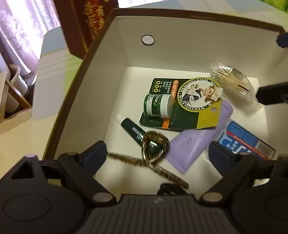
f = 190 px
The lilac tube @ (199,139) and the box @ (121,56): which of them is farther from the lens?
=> The box.
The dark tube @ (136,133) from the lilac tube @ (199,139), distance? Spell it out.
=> Eight centimetres.
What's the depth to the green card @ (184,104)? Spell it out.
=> Twenty-five centimetres.
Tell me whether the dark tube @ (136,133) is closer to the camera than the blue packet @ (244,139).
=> No.
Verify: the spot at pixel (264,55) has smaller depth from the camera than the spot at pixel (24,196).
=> No.
